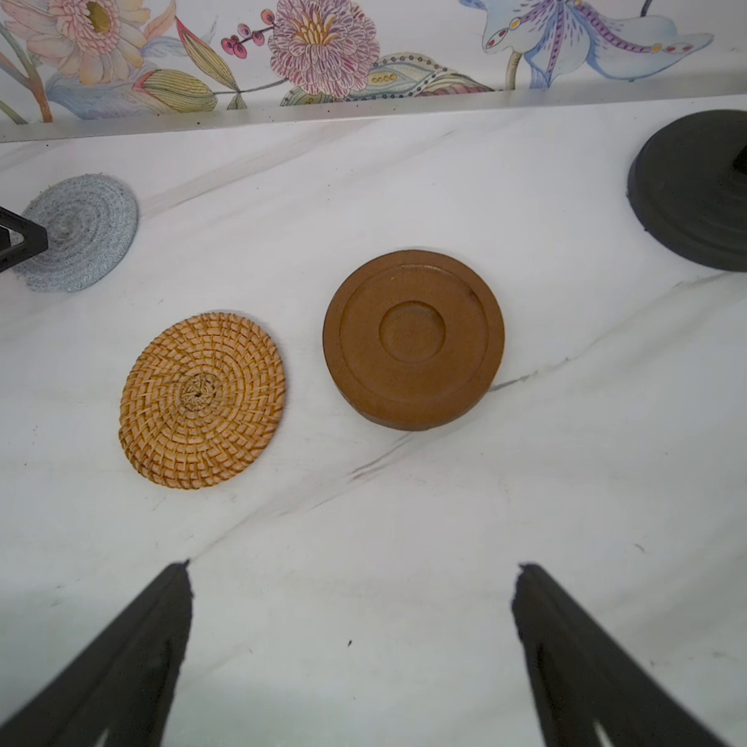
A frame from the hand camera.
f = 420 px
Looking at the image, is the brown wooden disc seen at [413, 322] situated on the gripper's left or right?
Right
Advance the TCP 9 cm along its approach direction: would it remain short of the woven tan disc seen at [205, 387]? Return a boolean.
True
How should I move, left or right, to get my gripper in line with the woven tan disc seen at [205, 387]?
Left
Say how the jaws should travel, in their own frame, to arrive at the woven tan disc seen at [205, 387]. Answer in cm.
Left 9.4 cm, down 4.6 cm and forward 16.6 cm
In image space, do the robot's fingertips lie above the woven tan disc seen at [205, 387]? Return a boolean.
False
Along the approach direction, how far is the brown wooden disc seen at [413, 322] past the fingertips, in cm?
18.2 cm
